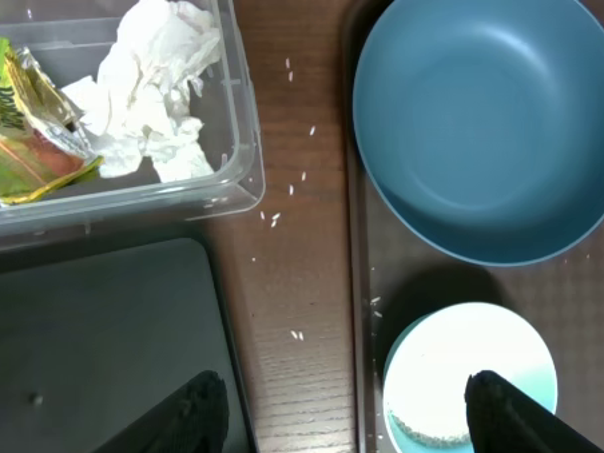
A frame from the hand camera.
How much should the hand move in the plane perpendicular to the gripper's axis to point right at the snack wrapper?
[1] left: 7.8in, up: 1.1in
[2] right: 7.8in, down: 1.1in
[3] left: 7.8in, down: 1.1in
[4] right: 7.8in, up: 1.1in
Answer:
[1]
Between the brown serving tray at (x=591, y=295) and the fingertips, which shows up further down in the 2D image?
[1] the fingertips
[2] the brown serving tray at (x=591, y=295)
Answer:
[1]
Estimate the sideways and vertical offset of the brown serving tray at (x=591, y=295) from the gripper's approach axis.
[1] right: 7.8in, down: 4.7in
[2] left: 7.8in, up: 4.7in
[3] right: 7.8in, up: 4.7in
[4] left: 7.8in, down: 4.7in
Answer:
[1]
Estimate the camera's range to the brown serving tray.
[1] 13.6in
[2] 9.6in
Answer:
[1]
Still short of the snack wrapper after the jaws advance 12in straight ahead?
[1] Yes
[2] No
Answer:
[2]
